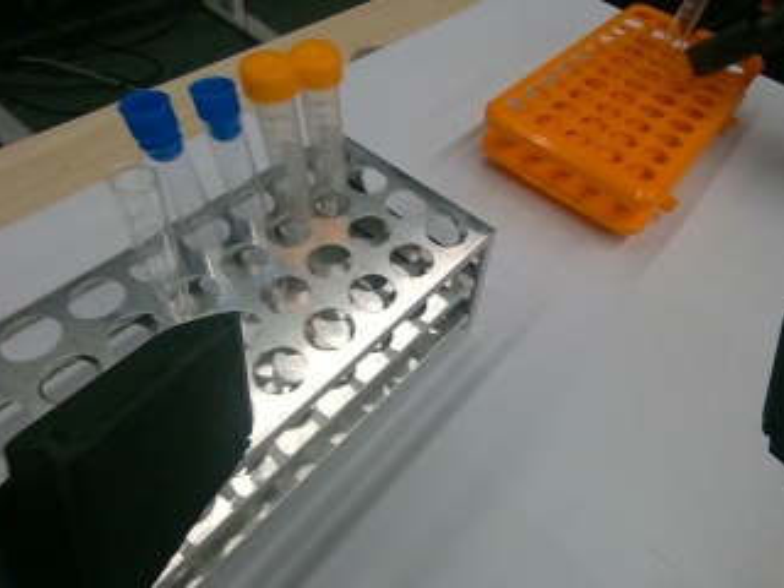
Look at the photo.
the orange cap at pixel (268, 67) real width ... 20 millimetres.
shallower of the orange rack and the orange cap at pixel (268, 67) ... The orange cap.
